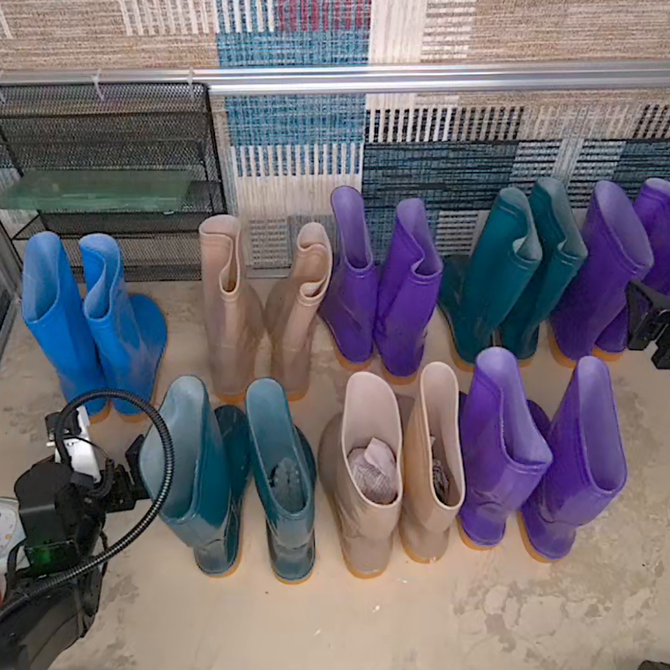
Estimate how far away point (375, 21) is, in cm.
91.1
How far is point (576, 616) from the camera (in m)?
0.85
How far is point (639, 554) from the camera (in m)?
0.90
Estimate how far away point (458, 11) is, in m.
0.91
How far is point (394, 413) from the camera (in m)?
0.72
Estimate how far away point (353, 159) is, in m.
1.09
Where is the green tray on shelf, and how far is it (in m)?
(40, 190), 0.997 m
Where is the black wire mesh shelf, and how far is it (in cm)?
(140, 166), 109.6 cm
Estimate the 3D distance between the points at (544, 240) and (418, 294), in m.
0.18
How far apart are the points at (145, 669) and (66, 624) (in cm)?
25.4
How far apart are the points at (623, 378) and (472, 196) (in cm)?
39.1
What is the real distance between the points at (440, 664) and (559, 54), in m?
0.84
